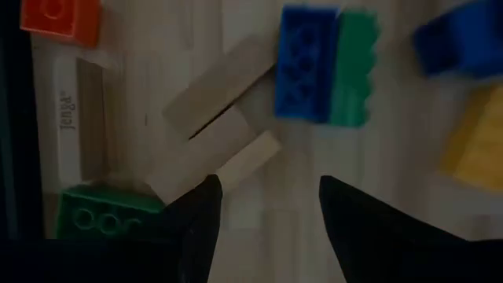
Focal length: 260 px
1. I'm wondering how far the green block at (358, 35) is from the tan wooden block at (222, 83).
~82 millimetres
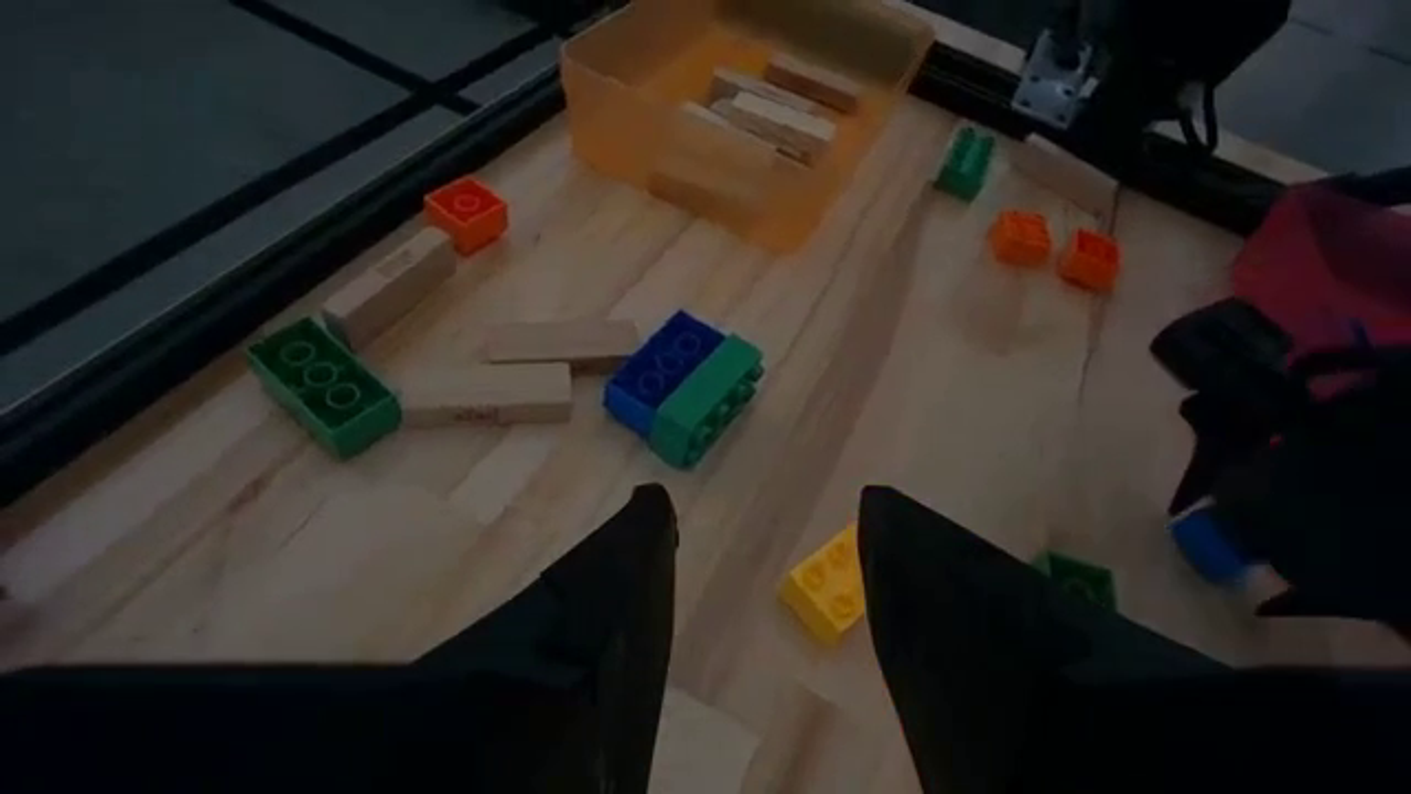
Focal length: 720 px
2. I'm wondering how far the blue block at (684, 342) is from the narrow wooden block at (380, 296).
~148 millimetres
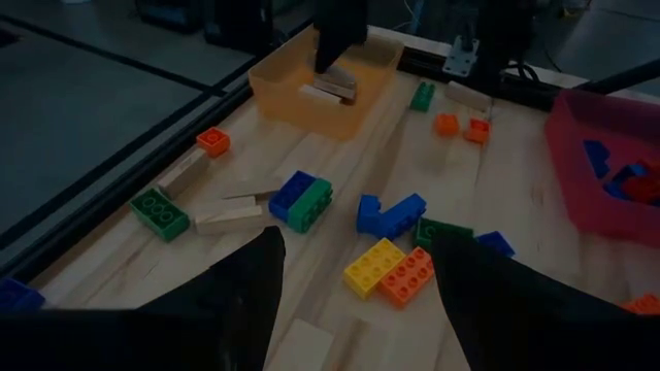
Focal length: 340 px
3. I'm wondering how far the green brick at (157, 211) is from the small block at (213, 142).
~128 millimetres
